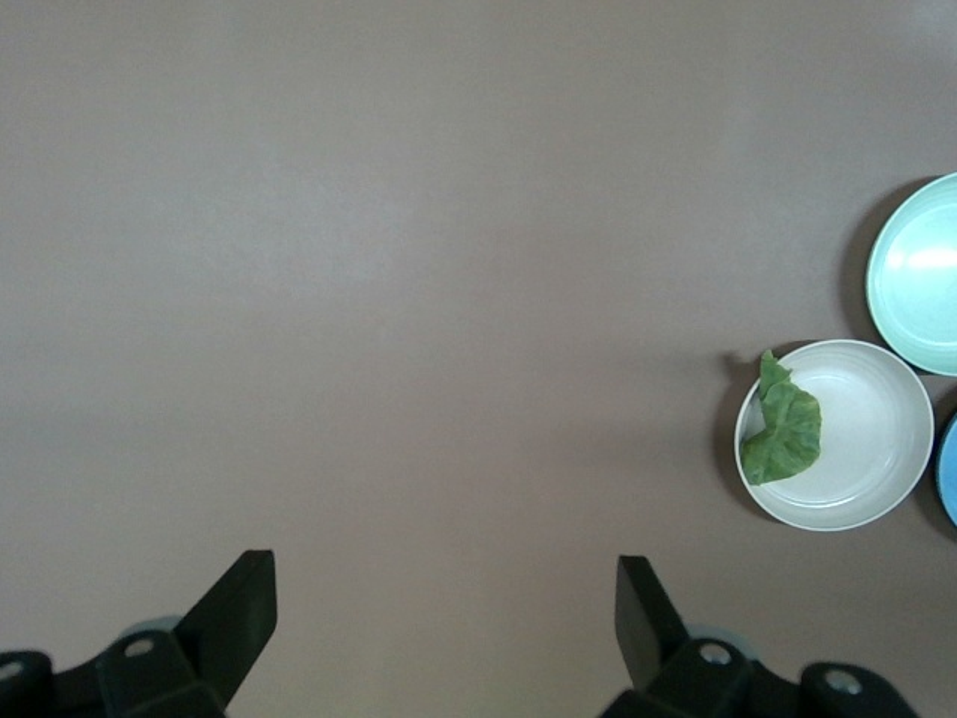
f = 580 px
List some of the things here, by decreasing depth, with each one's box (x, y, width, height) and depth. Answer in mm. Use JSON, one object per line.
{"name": "white plate", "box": [734, 340, 201, 191], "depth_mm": 591}
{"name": "green leaf", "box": [742, 350, 79, 135], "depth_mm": 589}
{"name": "mint green plate", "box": [866, 174, 91, 201], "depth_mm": 570}

